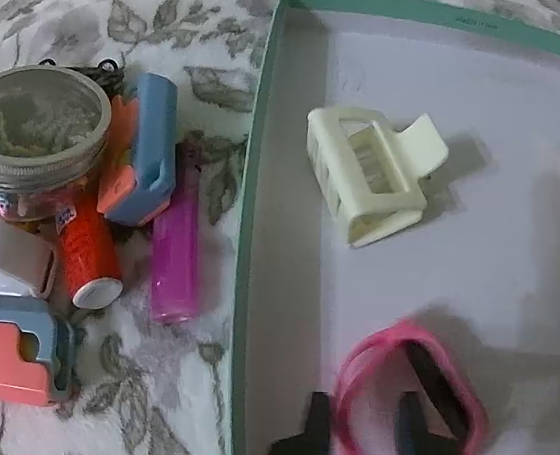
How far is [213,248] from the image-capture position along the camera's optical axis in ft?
0.575

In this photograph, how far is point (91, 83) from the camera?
170 mm

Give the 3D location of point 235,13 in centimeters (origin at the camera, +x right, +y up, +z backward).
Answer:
(-3.3, 13.6, -24.1)

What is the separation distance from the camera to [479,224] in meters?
0.173

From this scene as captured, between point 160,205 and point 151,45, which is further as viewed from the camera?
point 151,45

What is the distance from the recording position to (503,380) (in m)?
0.142

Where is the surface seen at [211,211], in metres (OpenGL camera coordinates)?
(-0.030, 0.007, -0.183)

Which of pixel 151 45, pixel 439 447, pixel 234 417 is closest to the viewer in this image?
pixel 439 447

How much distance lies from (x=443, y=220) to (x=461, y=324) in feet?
0.156

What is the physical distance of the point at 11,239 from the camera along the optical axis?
0.144 metres

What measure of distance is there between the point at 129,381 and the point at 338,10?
8.55 inches

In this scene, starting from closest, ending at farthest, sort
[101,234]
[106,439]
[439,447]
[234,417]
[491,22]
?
[439,447]
[234,417]
[106,439]
[101,234]
[491,22]

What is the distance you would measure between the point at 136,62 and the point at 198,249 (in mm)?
135

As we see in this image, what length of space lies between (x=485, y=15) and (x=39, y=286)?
27.1 centimetres

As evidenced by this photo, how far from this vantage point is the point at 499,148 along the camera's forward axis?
7.58 inches

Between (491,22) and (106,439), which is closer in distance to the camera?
(106,439)

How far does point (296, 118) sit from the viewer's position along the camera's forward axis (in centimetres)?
20.1

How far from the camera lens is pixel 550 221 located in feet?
0.569

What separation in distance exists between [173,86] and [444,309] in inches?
6.16

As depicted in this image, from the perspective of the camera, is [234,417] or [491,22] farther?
[491,22]

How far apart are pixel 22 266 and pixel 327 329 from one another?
128mm

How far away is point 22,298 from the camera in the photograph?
0.507ft

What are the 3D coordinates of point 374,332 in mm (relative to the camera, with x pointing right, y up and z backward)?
(36, -40, -154)
